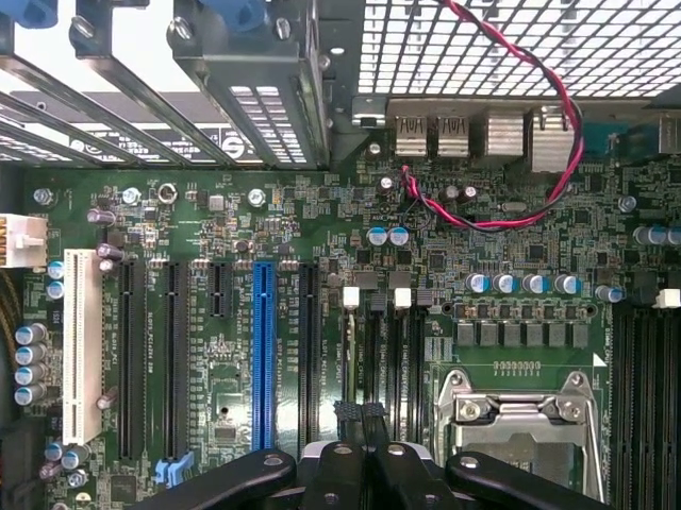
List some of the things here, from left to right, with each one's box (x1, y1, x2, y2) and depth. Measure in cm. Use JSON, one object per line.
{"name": "silver cylindrical capacitor", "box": [14, 384, 47, 406], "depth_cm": 18.8}
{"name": "silver cylindrical capacitor", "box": [15, 323, 48, 345], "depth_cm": 18.9}
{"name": "silver cylindrical capacitor", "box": [15, 343, 47, 366], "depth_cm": 18.9}
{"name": "silver cylindrical capacitor", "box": [15, 363, 47, 386], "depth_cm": 18.8}
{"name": "silver cylindrical capacitor", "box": [61, 445, 92, 471], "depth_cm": 19.0}
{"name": "white expansion slot", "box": [63, 250, 103, 445], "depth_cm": 18.5}
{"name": "silver cylindrical capacitor", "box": [87, 208, 117, 226], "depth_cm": 18.5}
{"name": "silver cylindrical capacitor", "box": [96, 243, 126, 261], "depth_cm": 18.7}
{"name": "silver cylindrical capacitor", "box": [96, 387, 118, 410], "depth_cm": 18.7}
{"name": "black expansion slot", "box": [117, 260, 147, 460], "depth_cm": 19.1}
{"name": "black expansion slot", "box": [163, 262, 189, 460], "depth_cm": 18.9}
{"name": "black expansion slot", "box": [209, 262, 233, 318], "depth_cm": 18.7}
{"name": "blue expansion slot", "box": [251, 262, 277, 450], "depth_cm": 19.0}
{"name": "black memory slot", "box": [298, 264, 321, 450], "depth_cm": 19.1}
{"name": "silver cylindrical capacitor", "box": [465, 273, 489, 293], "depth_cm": 18.7}
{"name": "silver cylindrical capacitor", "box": [492, 274, 515, 293], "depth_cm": 18.7}
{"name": "silver cylindrical capacitor", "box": [521, 274, 546, 294], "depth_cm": 18.7}
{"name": "silver cylindrical capacitor", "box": [554, 275, 578, 294], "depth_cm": 18.7}
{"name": "silver cylindrical capacitor", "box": [595, 285, 626, 304], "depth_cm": 18.8}
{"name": "silver cylindrical capacitor", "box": [633, 226, 667, 245], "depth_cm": 18.6}

